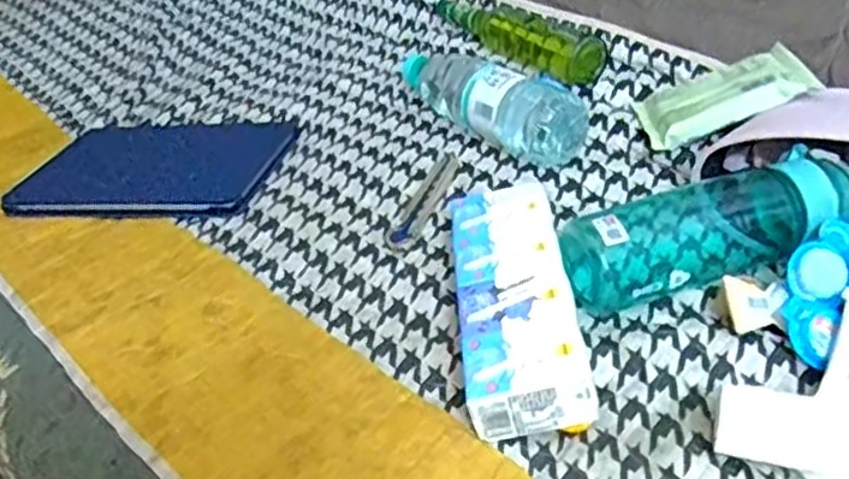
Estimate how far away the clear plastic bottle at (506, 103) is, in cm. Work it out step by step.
Edges: (401, 65), (585, 139)
Physical span ≈ 18.5 cm
Span in pixels = √((585 - 401)² + (139 - 65)²) = 198 px
Focal length ≈ 790 px
Depth = focal length × physical span / span in pixels = 790 × 18.5 / 198 = 73.8 cm
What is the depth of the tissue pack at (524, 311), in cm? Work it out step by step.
Edges: (497, 189), (540, 434)
Physical span ≈ 16.9 cm
Span in pixels = √((540 - 497)² + (434 - 189)²) = 249 px
Depth = focal length × physical span / span in pixels = 790 × 16.9 / 249 = 53.6 cm
